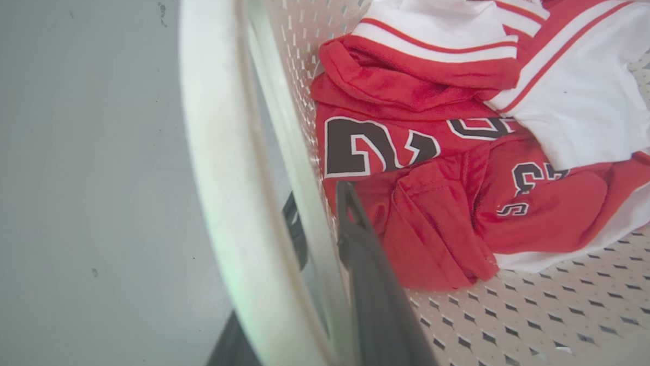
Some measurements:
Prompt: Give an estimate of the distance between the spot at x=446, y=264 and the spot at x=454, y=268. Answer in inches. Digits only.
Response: 0.2

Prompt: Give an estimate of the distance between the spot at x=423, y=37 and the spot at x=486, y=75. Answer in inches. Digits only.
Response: 2.0

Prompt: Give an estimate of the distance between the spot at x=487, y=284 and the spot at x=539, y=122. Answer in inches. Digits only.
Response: 4.9

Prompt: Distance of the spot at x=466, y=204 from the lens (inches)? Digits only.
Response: 7.9

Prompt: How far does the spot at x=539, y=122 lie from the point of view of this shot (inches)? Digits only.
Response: 7.4

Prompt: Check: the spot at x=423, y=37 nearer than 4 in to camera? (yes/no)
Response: no

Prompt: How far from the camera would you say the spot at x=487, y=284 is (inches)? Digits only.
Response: 7.6

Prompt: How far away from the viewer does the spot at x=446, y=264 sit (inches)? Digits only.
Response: 7.7

